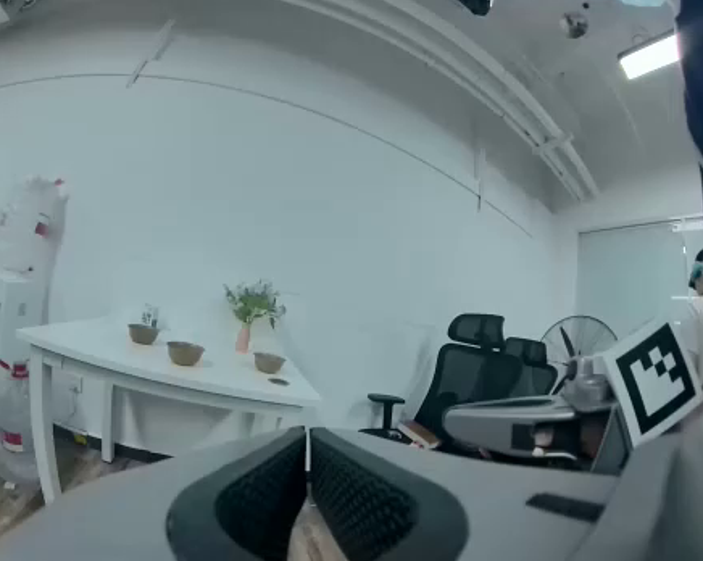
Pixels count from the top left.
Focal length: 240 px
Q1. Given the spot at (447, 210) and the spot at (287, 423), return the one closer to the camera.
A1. The spot at (287, 423)

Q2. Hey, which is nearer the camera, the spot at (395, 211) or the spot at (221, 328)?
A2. The spot at (221, 328)

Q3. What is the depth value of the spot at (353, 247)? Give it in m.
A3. 1.37 meters

